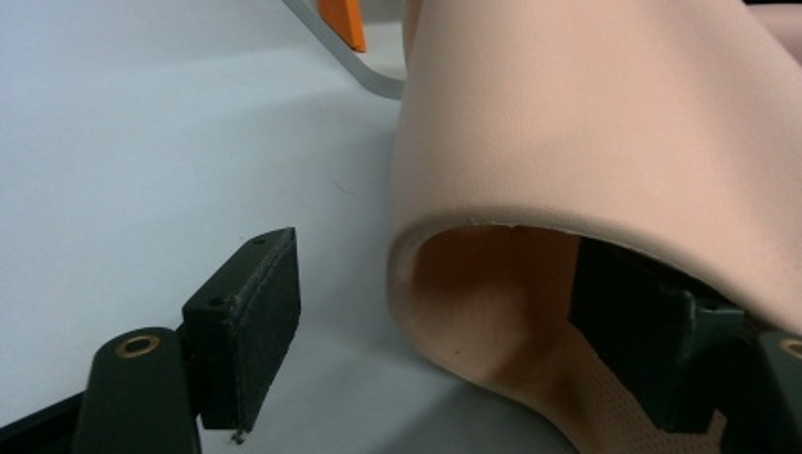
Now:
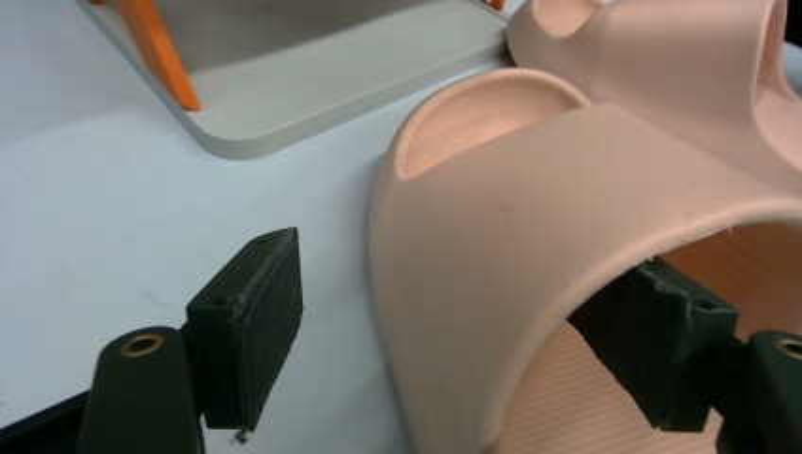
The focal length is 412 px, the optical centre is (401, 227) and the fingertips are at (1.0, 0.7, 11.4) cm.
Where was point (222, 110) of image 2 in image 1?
[382, 54]
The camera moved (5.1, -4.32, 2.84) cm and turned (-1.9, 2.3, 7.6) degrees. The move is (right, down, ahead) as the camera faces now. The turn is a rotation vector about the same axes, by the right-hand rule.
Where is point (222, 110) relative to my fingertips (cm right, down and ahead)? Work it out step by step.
Match in image 1: (382, 54)
Lens distortion: small
Corrected for the turn = (382, 54) rotated by (1.9, -2.3, -7.6) degrees = (341, 42)
Disparity in x = 341 - 222 = 119 px
Pixels from centre = 341 - 401 = -60 px
Depth = (focal length * move right - pixels from centre * move ahead) / disparity = (412 * 5.1 - (-60) * 2.84) / 119 = (2101.2 - (-170.4)) / 119 = 2271.6 / 119 = 19.1 cm
Right of the camera = (x - centre x) * depth / focal length = (222 - 401) * 19.1 / 412 = -8.3 cm
Down from the camera = (y - centre y) * depth / focal length = (110 - 227) * 19.1 / 412 = -5.4 cm
Offset = (right, down, depth) - fingertips = (-8.3, -5.4, 19.1) - (1.0, 0.7, 11.4) = (-9.3, -6.1, 7.7) cm
Would closing now pinch that exact spot? no
